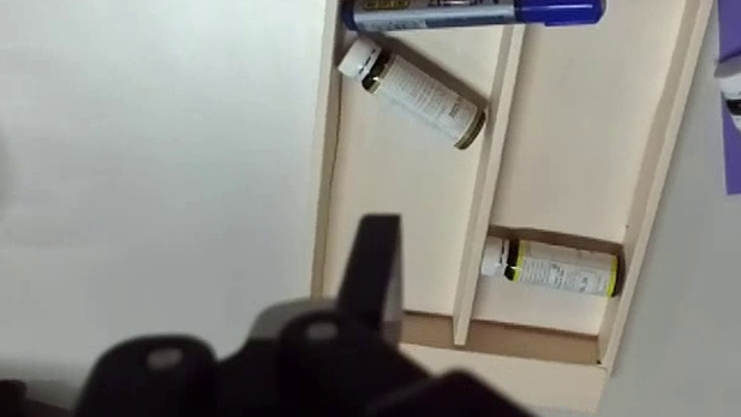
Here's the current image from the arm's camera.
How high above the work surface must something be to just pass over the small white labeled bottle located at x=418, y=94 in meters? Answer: 0.026
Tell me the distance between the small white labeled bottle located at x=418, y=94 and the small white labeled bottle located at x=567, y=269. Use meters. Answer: 0.132
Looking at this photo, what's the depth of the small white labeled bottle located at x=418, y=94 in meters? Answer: 0.442
